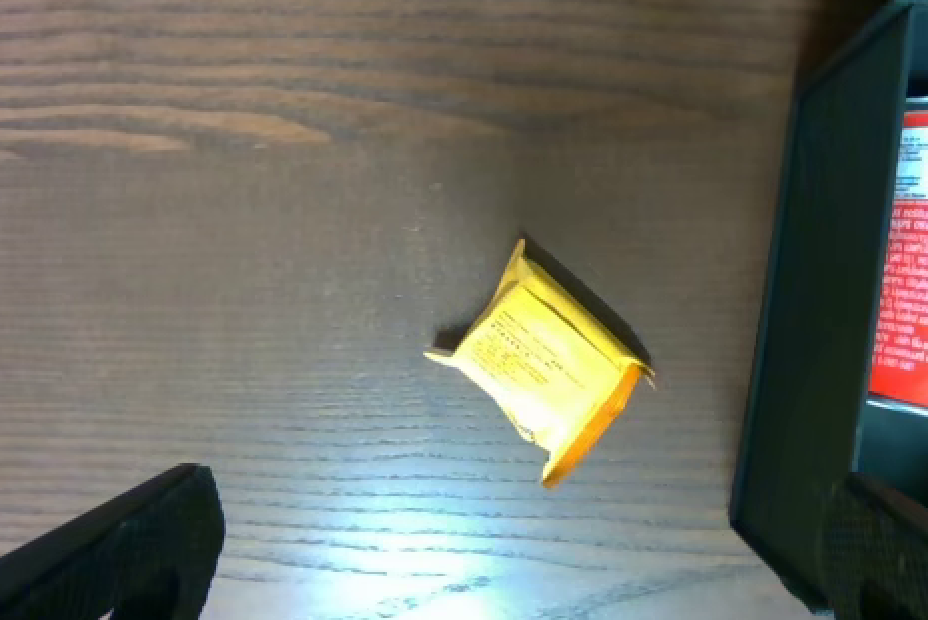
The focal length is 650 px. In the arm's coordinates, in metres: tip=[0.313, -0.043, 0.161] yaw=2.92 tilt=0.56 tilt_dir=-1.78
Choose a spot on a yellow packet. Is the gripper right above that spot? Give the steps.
Yellow packet: pixel (544, 362)
Spot straight below the gripper: (515, 405)
Error right in the image ~ 0.011 m
Error up in the image ~ 0.017 m
Image right, in the arm's axes = (cos(yaw), sin(yaw)) = (cos(2.92), sin(2.92)) = (-0.976, 0.220)
Image up, in the arm's axes = (-sin(yaw), cos(yaw)) = (-0.220, -0.976)
Move = error right * image right + error up * image up = 0.011 * (-0.976, 0.220) + 0.017 * (-0.220, -0.976) = (-0.014, -0.014) m
New position = tip + move = (0.313, -0.043) + (-0.014, -0.014) = (0.299, -0.057) m
Length of the move = sqrt((-0.014)**2 + (-0.014)**2) = 0.01980 m
Lined up (within 0.02 m)? 0.01980 < 0.02, so yes
